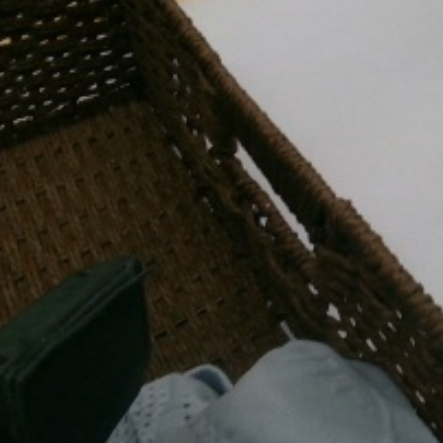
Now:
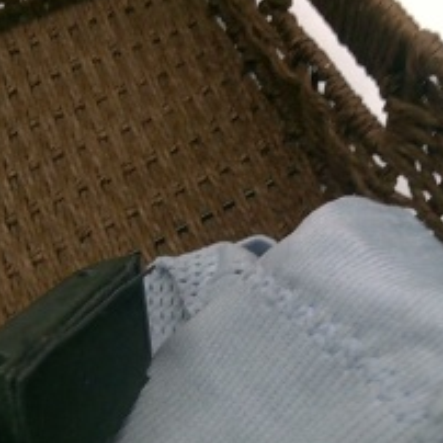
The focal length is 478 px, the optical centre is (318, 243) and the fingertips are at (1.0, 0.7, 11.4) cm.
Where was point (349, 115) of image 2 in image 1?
[287, 249]
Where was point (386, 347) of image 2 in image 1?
out of view
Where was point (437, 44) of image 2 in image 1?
[349, 212]
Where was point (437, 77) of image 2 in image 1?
[350, 237]
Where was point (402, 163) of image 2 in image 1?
[330, 294]
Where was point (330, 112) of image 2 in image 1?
[270, 245]
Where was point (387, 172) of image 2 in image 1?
[319, 299]
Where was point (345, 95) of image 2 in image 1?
[283, 232]
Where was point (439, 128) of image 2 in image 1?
[356, 273]
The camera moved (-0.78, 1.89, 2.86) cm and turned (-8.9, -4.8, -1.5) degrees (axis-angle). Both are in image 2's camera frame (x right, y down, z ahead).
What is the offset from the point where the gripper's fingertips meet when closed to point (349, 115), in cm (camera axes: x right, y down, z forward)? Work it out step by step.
Match in image 1: (287, 249)
Lens distortion: small
Corrected for the turn = (287, 249) rotated by (8.9, 4.8, 1.5) degrees = (328, 174)
Disparity in y = 174 - 115 = 59 px
Pixels from centre = 174 - 243 = -69 px
Depth = (focal length * move down - pixels from centre * move ahead) / disparity = (478 * 1.89 - (-69) * 2.86) / 59 = (903.42 - (-197.34)) / 59 = 1100.76 / 59 = 18.7 cm
Right of the camera = (x - centre x) * depth / focal length = (349 - 318) * 18.7 / 478 = 1.2 cm
Down from the camera = (y - centre y) * depth / focal length = (115 - 243) * 18.7 / 478 = -5.0 cm
From the fingertips = (right, down, depth) - fingertips = (1.2, -5.0, 18.7) - (1.0, 0.7, 11.4) = (0.2, -5.7, 7.3) cm
Would closing now pinch that exact spot? no
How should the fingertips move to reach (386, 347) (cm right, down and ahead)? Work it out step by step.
Match in image 1: out of view, so can't triangulate
Depth by eye ~ 7.9 cm
Right of the camera = (x - centre x) * depth / focal length = (386 - 318) * 7.9 / 478 = 1.1 cm
Down from the camera = (y - centre y) * depth / focal length = (347 - 243) * 7.9 / 478 = 1.7 cm
From the fingertips = (right, down, depth) - fingertips = (1.1, 1.7, 7.9) - (1.0, 0.7, 11.4) = (0.1, 1.0, -3.5) cm
Would closing now pinch that exact spot? maybe
